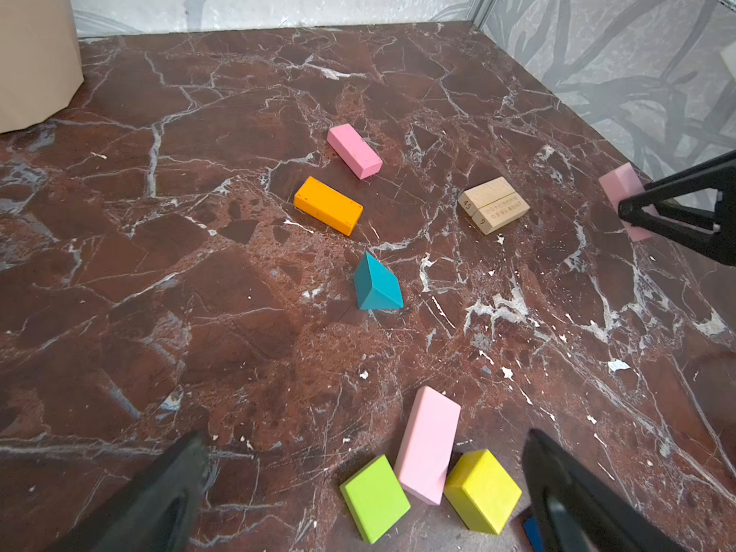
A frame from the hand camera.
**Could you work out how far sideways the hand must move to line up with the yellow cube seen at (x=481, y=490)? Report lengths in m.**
right 0.073 metres

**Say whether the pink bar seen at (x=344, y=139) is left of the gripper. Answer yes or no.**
yes

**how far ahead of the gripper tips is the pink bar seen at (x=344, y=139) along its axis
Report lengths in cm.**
about 30.0 centimetres

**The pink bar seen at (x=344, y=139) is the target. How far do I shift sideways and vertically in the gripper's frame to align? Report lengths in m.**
left 0.016 metres, then up 0.044 metres

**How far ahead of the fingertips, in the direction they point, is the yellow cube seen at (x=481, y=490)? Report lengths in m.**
about 0.054 metres

